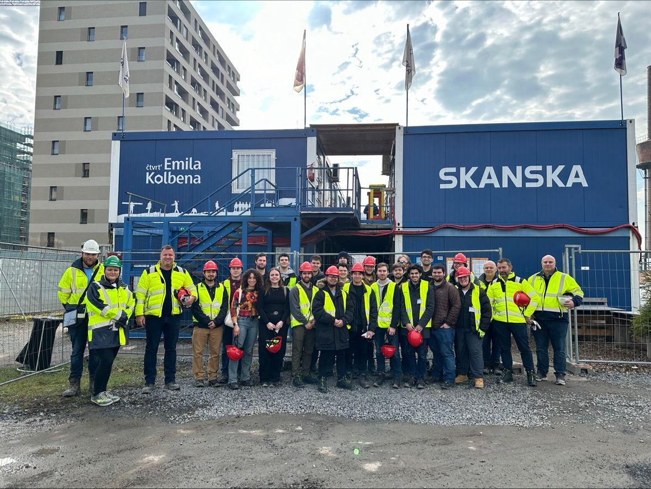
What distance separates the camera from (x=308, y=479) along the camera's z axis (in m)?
3.52

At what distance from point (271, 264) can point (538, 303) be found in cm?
745

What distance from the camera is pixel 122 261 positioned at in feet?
32.6

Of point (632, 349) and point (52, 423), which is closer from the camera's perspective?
point (52, 423)

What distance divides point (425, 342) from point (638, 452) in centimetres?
282

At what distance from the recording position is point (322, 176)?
1490 cm

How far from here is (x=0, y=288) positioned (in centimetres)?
948

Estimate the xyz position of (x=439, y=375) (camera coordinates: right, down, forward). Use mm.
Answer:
(1829, 2094, 6582)

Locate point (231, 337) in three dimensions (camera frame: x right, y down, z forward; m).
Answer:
(-1.52, 1.50, 6.62)

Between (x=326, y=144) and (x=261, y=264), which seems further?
(x=326, y=144)

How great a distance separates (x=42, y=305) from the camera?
980cm

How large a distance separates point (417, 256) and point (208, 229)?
19.9 feet

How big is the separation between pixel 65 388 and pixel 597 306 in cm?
1070

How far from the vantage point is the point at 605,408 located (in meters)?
5.44

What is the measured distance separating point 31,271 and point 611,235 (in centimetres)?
1560

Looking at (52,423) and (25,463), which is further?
(52,423)

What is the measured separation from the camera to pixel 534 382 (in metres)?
6.37

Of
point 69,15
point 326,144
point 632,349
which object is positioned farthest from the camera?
point 69,15

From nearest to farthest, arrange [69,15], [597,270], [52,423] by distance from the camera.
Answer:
[52,423]
[597,270]
[69,15]

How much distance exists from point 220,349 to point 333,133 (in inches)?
382

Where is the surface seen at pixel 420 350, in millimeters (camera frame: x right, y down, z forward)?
(1479, 1642, 6406)

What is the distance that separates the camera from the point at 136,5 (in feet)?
140

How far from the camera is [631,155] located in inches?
469
